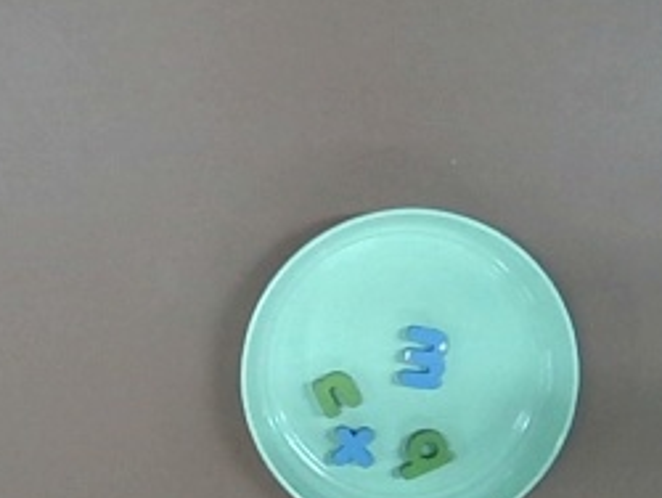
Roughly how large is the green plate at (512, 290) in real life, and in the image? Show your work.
True size ≈ 20.1 cm
Edges: (290, 494), (528, 256)
Apparent size = √((528 − 290)² + (494 − 256)²) = 337 px
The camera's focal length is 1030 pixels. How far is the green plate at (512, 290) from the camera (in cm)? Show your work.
Distance from the camera = focal length × true size ÷ apparent size = 1030 × 20.1 ÷ 337 = 61.4 cm
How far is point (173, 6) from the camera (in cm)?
62.0
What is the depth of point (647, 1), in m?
0.617
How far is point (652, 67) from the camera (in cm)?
62.0
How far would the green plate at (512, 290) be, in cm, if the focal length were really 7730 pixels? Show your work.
Distance from the camera = focal length × true size ÷ apparent size = 7730 × 20.1 ÷ 337 = 461.0 cm
